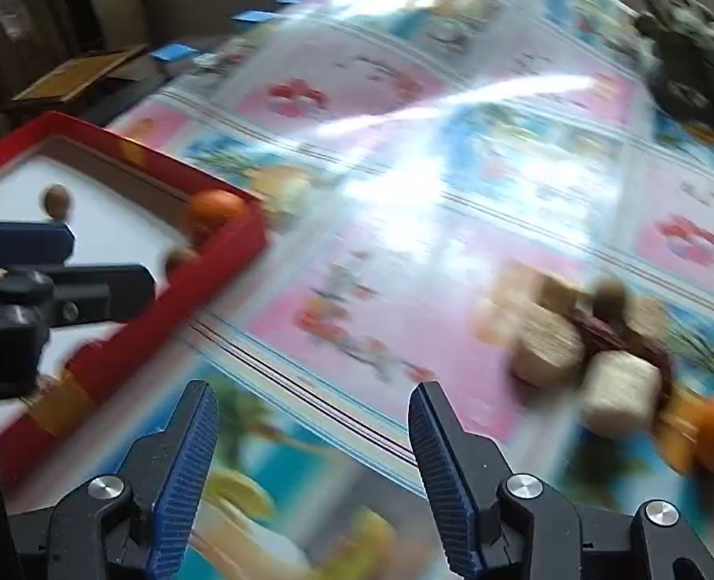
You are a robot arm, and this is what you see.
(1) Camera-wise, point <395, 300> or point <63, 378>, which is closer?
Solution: point <63, 378>
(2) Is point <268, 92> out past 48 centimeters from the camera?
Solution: no
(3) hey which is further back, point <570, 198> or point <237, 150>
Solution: point <237, 150>
